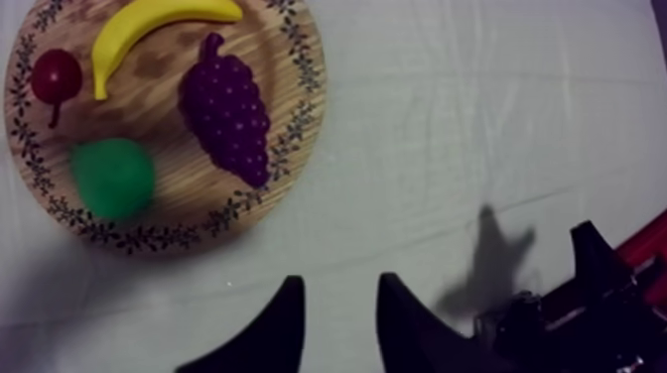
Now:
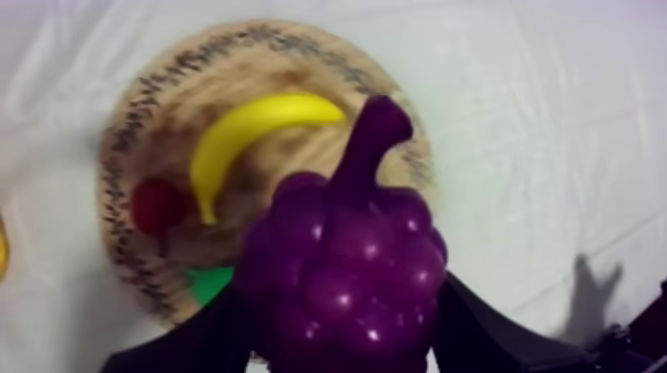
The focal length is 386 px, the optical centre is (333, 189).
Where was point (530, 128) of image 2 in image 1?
[438, 63]
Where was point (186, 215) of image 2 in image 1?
[81, 90]
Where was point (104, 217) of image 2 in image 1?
[10, 89]
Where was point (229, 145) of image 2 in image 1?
[131, 24]
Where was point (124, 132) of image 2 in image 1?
[46, 12]
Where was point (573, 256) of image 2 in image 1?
[478, 203]
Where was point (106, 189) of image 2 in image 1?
[17, 63]
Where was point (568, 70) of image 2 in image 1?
[487, 22]
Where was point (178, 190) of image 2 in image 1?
[79, 67]
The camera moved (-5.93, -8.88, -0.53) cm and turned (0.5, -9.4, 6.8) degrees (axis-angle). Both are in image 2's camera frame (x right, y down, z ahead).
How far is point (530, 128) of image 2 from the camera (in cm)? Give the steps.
Same point in image 1: (438, 63)
Lens distortion: too large to triangulate
Depth by eye ≈ 40.2 cm
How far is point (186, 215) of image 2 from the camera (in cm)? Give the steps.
Same point in image 1: (81, 90)
Lens distortion: too large to triangulate
Depth by eye ≈ 34.4 cm
